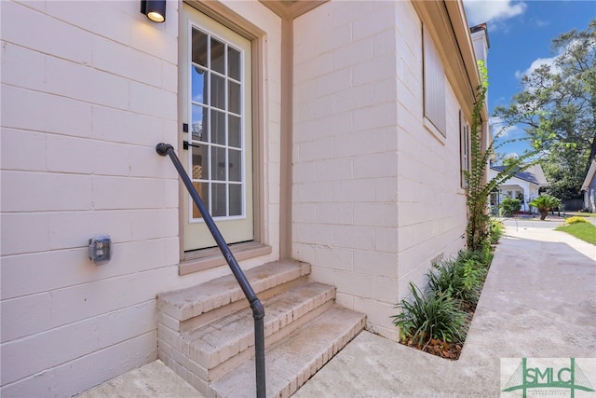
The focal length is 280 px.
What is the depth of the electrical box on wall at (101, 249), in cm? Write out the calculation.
Edges: (99, 235), (99, 264)
True size ≈ 17.0 cm
Apparent size = 264 - 235 = 29 px
Distance = focal length · true size / apparent size = 280 · 17.0 / 29 = 164.1 cm
